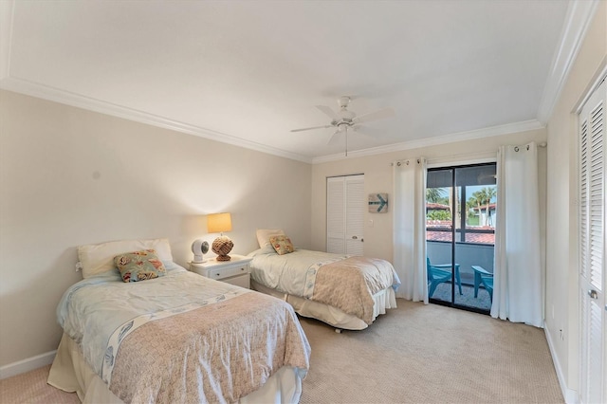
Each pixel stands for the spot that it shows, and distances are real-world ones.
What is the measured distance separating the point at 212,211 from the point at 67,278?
1745mm

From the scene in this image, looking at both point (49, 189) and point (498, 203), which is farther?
point (498, 203)

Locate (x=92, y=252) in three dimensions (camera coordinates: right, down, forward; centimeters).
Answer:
(-209, 50, 266)

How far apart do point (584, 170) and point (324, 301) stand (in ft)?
8.41

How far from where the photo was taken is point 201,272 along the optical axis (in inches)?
131

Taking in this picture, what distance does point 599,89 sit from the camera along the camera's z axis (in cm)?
151

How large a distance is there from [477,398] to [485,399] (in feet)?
0.17

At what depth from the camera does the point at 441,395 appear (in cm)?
210

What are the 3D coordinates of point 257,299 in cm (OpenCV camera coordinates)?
(-36, 76, 210)

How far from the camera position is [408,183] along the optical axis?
14.1 feet

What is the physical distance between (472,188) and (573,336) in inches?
95.3

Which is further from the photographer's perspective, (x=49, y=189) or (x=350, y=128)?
(x=350, y=128)

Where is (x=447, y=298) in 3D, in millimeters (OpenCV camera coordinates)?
(2243, 1503, 4195)

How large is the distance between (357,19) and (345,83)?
786mm

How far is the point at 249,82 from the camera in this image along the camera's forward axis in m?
2.34

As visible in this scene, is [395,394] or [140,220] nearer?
[395,394]

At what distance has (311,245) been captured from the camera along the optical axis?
18.6 ft

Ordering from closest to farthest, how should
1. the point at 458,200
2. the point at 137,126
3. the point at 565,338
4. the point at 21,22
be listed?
1. the point at 21,22
2. the point at 565,338
3. the point at 137,126
4. the point at 458,200

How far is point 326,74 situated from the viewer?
2.21 meters

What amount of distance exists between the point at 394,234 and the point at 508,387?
247cm

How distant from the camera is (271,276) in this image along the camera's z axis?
3779 millimetres

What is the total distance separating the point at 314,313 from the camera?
11.2 feet

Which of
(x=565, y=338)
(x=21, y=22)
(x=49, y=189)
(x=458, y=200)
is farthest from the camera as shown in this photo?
(x=458, y=200)
